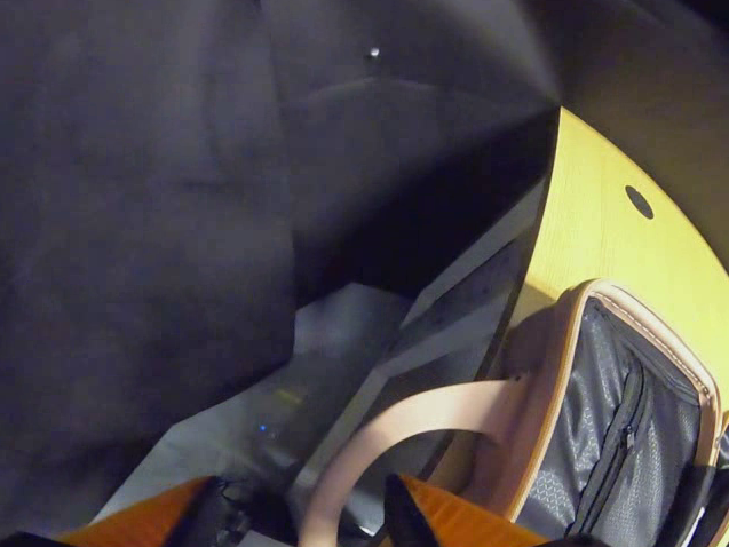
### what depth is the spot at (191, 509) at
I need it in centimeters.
9.0

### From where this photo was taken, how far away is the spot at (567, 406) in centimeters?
15.2

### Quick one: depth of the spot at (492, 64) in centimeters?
40.1

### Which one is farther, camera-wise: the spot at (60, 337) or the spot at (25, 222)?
spot at (60, 337)

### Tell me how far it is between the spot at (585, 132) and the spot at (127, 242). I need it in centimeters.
59.4

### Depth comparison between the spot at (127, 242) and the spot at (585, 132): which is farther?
spot at (585, 132)

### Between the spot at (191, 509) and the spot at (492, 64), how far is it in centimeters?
57.0

